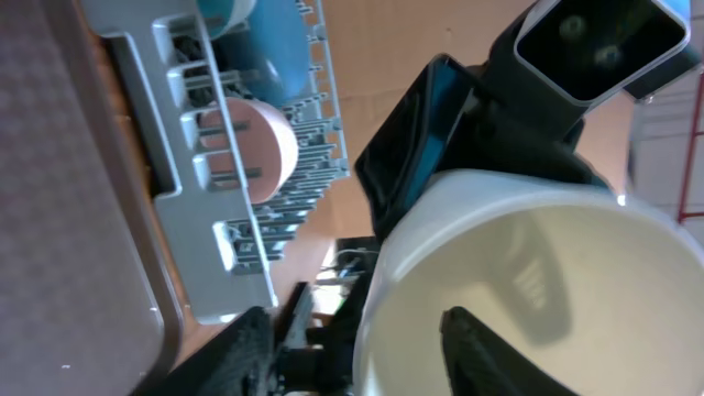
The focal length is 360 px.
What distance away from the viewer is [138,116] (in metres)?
0.340

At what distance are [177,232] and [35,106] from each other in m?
0.160

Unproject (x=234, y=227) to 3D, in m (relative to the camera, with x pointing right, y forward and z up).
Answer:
(-0.124, 0.368, -0.029)

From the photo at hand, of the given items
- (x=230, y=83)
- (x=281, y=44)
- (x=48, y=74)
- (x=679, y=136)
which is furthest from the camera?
(x=679, y=136)

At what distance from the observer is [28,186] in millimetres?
245

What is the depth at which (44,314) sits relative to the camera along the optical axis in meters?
0.247

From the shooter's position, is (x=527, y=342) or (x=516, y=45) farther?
(x=516, y=45)

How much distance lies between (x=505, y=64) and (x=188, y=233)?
33.3 centimetres

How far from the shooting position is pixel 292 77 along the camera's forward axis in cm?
49.7

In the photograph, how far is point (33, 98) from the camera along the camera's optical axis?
0.254 metres

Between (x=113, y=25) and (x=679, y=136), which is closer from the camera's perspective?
(x=113, y=25)

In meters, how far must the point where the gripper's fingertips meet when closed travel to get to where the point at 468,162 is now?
0.107

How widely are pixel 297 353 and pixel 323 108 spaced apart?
19.27 inches

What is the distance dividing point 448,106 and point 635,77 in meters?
0.073

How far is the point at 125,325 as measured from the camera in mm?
311

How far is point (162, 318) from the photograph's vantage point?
353 mm

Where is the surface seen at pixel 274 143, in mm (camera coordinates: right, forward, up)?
(-84, 375, 58)

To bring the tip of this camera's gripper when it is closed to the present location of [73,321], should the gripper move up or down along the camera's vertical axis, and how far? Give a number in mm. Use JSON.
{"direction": "down", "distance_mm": 59}

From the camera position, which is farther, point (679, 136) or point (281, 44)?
point (679, 136)

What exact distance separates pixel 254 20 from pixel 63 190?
10.69 inches

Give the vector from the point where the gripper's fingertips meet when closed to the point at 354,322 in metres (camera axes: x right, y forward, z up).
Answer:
(0.001, 0.445, -0.154)

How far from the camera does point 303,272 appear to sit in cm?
76.8

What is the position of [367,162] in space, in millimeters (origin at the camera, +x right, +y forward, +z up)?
(6, 162, 17)

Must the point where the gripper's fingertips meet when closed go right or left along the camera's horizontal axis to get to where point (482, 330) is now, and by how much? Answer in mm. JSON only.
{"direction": "right", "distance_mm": 28}

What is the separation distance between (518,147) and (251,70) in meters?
0.370

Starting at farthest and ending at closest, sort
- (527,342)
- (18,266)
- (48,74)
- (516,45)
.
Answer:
(48,74) → (18,266) → (516,45) → (527,342)

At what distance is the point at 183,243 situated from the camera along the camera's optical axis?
14.70 inches
